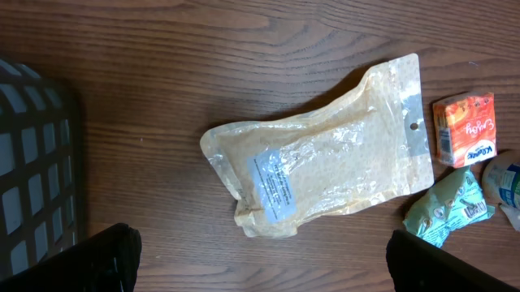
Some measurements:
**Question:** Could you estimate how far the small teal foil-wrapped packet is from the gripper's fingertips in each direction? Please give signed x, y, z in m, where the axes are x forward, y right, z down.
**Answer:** (0.197, 0.215, 0.034)

